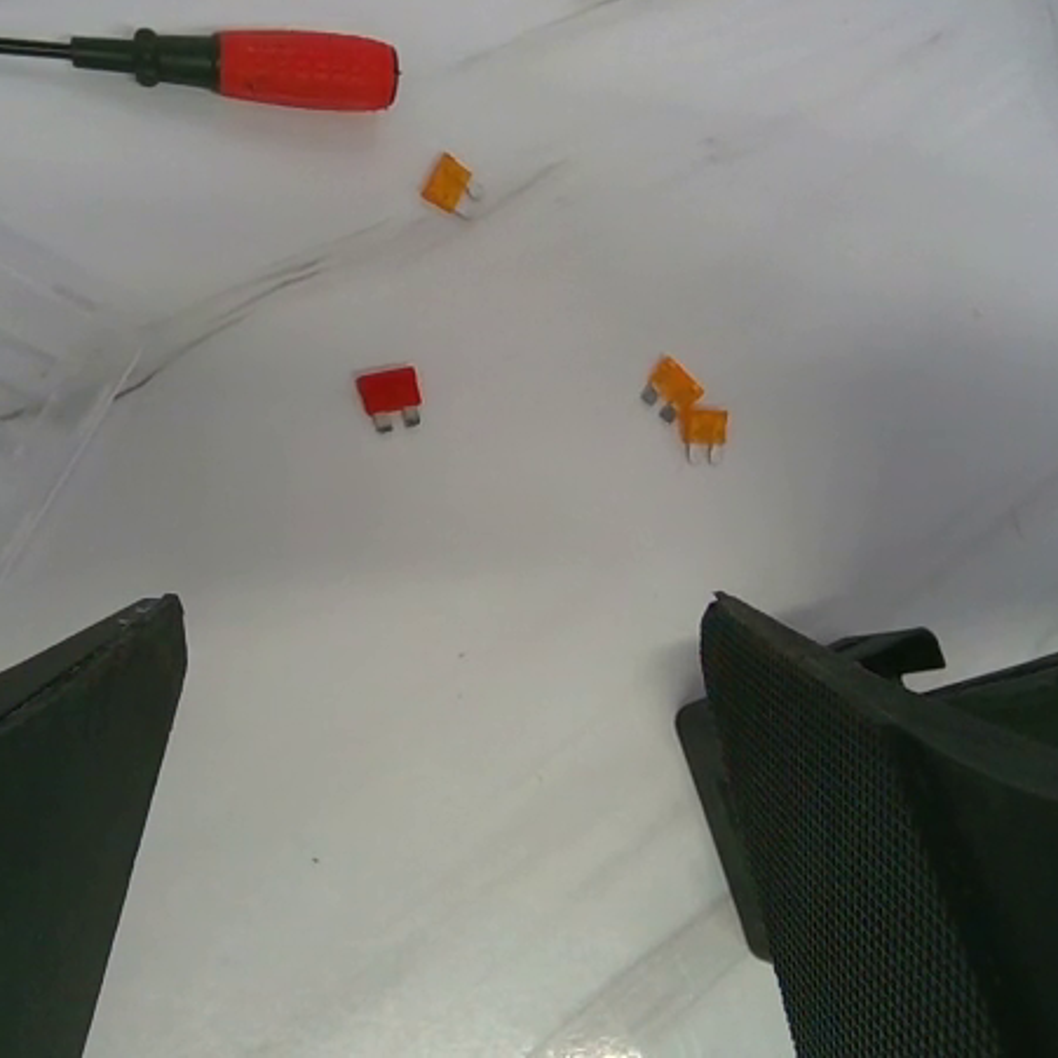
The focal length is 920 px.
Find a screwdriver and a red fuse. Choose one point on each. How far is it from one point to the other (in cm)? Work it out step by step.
Screwdriver: pixel (266, 66), depth ≈ 27.9 cm
Red fuse: pixel (390, 390), depth ≈ 28.6 cm
Difference across the image ≈ 10.5 cm
Depth difference = 28.6 - 27.9 = 0.7 cm
Total distance = sqrt(difference across the image^2 + depth difference^2) = sqrt(10.5^2 + 0.7^2) = 10.5 cm
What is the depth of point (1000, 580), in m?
0.36
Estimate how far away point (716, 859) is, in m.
0.29
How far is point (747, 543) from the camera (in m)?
0.32
